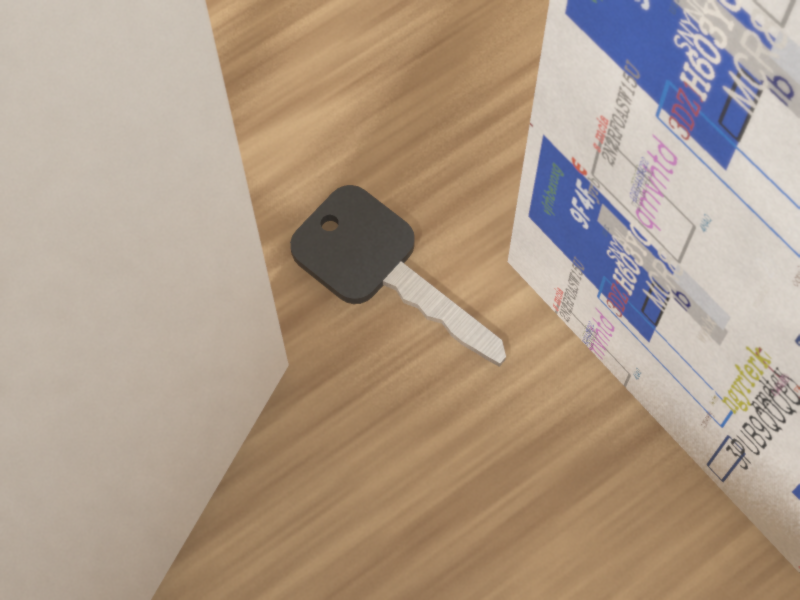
Between the key located at column 378, row 263 and the spot at pixel column 219, row 336, the more distant from the lens is the key located at column 378, row 263.
Along the viewing axis, the spot at pixel column 719, row 448 lies beyond the spot at pixel column 94, row 285 by 3.8 inches.
From the lens, the spot at pixel column 777, row 569 is about 11.6 inches away.
